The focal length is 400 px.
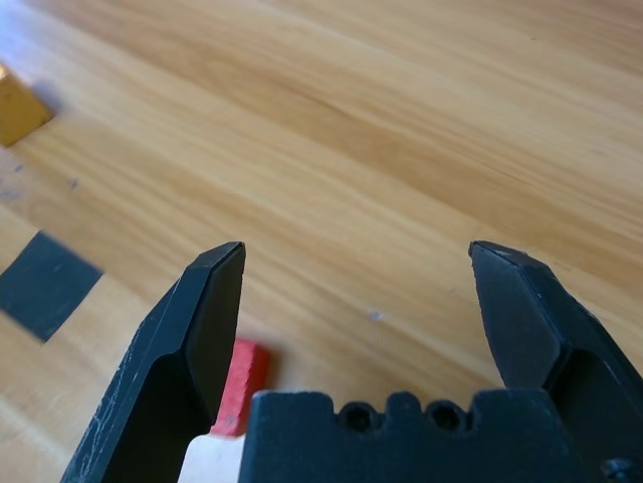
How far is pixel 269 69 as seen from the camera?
11.47 inches

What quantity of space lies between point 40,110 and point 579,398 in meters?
0.34

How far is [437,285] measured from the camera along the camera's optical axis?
0.22 meters

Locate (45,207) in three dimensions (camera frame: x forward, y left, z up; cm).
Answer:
(25.8, 17.9, 2.2)

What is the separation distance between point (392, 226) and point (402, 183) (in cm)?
3.1

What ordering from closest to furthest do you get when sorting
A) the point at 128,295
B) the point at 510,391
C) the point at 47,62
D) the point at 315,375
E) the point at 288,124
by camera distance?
the point at 510,391, the point at 315,375, the point at 128,295, the point at 288,124, the point at 47,62

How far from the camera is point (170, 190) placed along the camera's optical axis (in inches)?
10.14

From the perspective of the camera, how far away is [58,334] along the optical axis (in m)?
0.23

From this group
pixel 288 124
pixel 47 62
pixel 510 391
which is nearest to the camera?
pixel 510 391

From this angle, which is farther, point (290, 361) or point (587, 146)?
point (587, 146)

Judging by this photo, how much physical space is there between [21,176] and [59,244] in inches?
2.56

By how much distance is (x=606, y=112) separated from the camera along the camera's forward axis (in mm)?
259

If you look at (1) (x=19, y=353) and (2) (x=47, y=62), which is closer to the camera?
(1) (x=19, y=353)

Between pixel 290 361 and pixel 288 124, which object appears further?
pixel 288 124

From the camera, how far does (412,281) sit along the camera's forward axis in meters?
0.23

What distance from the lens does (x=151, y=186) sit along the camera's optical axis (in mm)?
260

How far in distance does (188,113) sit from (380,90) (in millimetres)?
138

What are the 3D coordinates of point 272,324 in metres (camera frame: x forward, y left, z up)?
(0.221, 0.024, -0.047)

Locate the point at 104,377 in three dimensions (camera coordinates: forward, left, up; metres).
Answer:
(0.214, 0.116, -0.075)

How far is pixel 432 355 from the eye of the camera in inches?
8.22

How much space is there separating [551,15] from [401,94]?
0.447 feet

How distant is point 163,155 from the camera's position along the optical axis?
0.27 m

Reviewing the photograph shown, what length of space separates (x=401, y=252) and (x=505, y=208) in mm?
71
